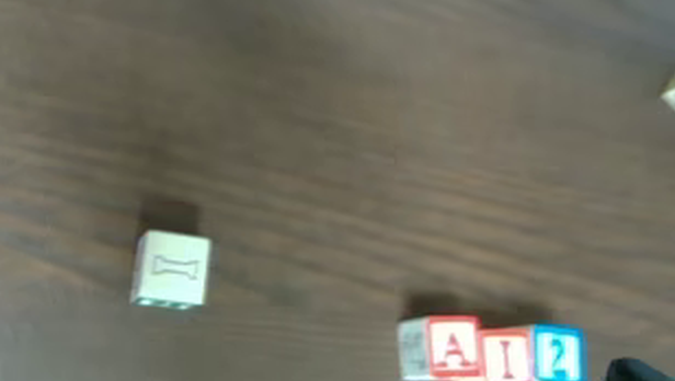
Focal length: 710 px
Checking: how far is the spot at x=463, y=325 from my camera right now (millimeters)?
374

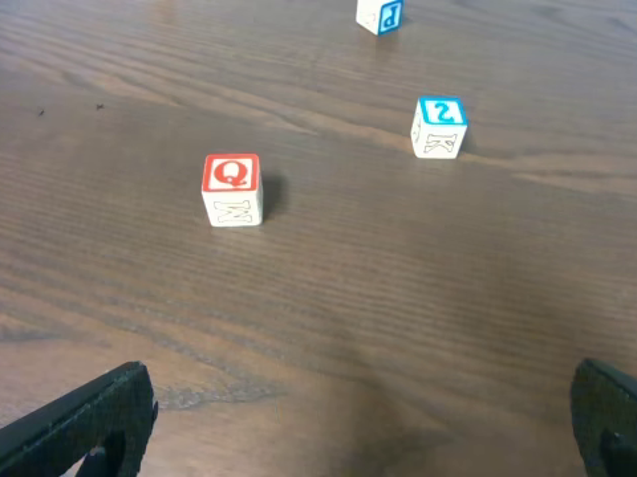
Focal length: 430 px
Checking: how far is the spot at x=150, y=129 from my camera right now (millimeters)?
313

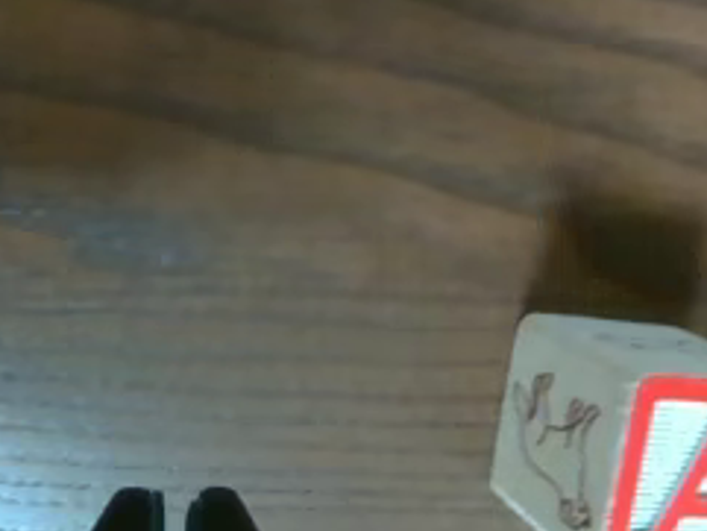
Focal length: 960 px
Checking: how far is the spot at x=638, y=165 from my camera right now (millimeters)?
161

